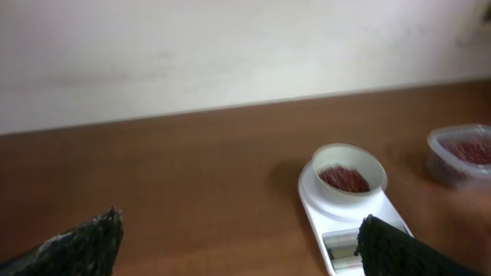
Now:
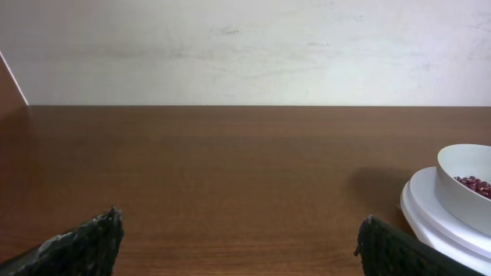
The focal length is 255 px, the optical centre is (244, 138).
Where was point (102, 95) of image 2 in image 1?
[58, 118]
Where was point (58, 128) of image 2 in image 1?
[26, 158]
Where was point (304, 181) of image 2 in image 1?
[238, 179]
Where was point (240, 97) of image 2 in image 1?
[185, 105]
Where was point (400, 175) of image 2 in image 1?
[304, 164]
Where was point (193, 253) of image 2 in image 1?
[165, 246]
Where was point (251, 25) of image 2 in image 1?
[186, 48]
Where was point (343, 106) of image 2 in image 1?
[271, 103]
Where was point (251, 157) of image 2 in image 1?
[199, 164]
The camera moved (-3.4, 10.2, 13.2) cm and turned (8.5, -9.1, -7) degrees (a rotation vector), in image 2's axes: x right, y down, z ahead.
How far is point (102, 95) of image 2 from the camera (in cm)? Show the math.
Same point in image 1: (58, 118)
Lens distortion: small
With the camera's turn undone = (58, 118) rotated by (-8.5, 9.1, 7) degrees = (116, 138)
Disparity in y = 138 - 95 = 43 px
Pixels from centre = 138 - 138 = 0 px
Depth = (focal length * move down - pixels from centre * move ahead) / disparity = (255 * 10.2 - 0 * 13.2) / 43 = (2601 - 0) / 43 = 2601 / 43 = 60.5 cm
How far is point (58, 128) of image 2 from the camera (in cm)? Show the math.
Same point in image 1: (26, 158)
Lens distortion: small
With the camera's turn undone = (26, 158) rotated by (-8.5, 9.1, 7) degrees = (83, 170)
Disparity in y = 170 - 128 = 42 px
Pixels from centre = 170 - 138 = 32 px
Depth = (focal length * move down - pixels from centre * move ahead) / disparity = (255 * 10.2 - 32 * 13.2) / 42 = (2601 - 422.4) / 42 = 2178.6 / 42 = 51.9 cm
